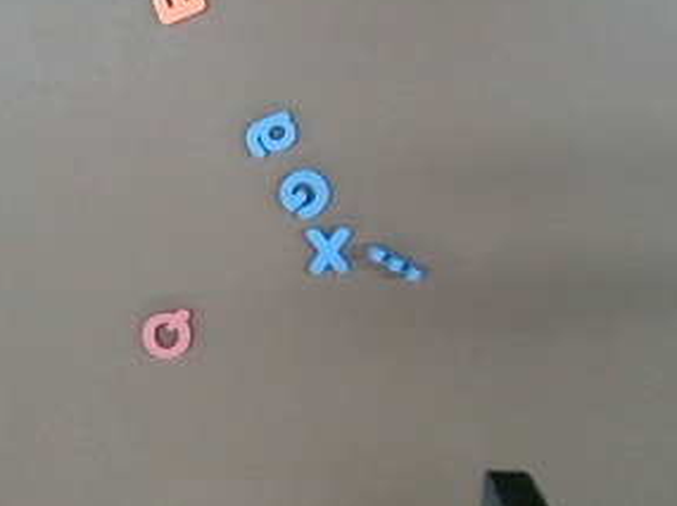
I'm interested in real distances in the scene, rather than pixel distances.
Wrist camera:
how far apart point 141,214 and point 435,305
roughly 21.3 centimeters

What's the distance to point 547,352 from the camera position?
roughly 66.5 centimeters

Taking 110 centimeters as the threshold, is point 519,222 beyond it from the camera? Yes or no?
no

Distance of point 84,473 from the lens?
roughly 65.9 centimeters

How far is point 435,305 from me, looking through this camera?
roughly 65.3 centimeters

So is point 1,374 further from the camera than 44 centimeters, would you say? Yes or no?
yes

